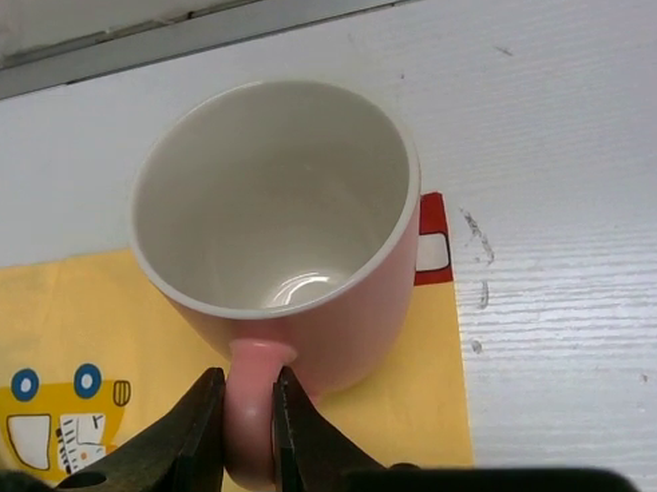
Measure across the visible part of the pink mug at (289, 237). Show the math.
True span ≈ 10.1 cm
Edges: (227, 92), (353, 383)
Apparent span = √((353 - 227)² + (383 - 92)²) = 317 px
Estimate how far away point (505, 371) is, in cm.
21.5
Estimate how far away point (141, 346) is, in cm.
26.8
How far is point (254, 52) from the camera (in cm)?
28.0
